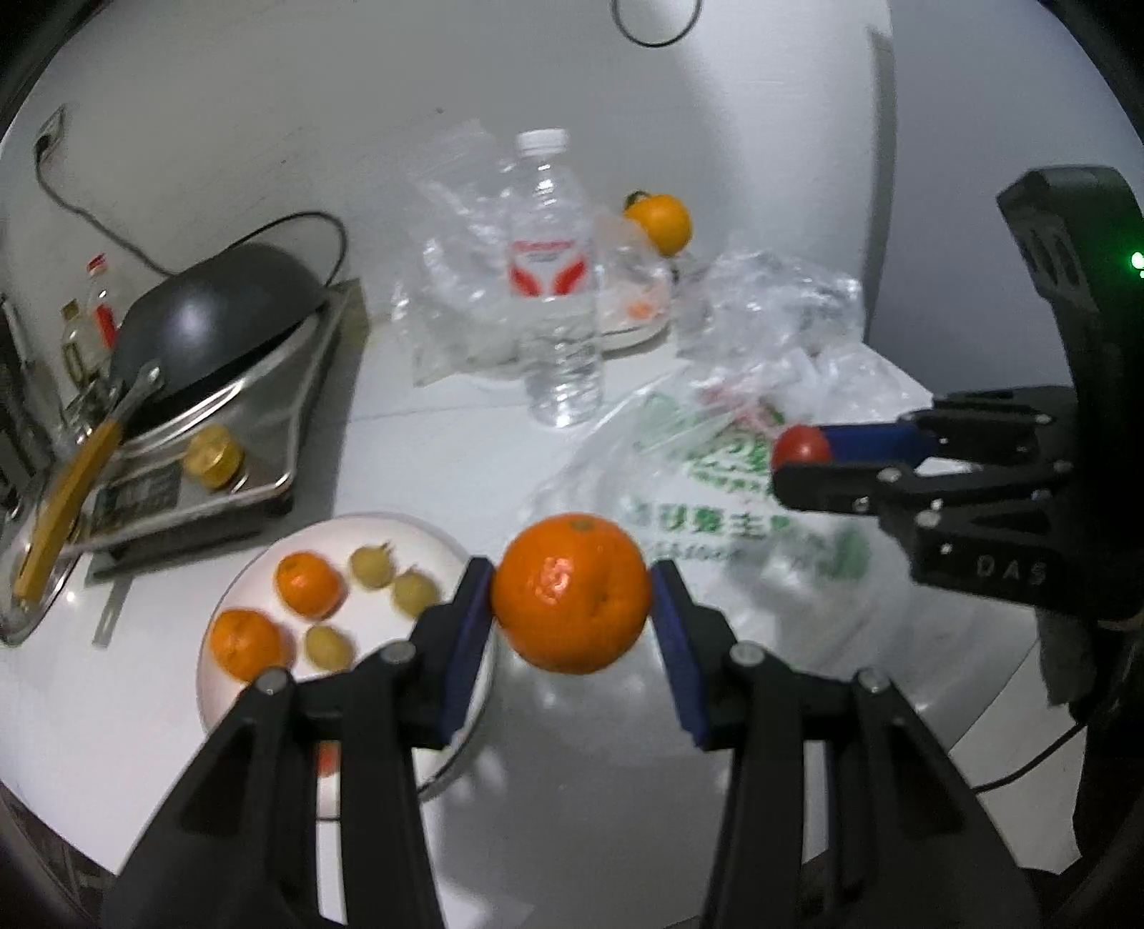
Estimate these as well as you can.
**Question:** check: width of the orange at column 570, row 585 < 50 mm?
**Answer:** Yes

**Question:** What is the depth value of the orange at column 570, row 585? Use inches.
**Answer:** Around 3.9 in

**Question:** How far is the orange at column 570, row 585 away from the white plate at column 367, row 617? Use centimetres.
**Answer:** Around 17.3 cm

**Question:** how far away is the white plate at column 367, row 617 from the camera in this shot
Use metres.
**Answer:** Around 0.216 m

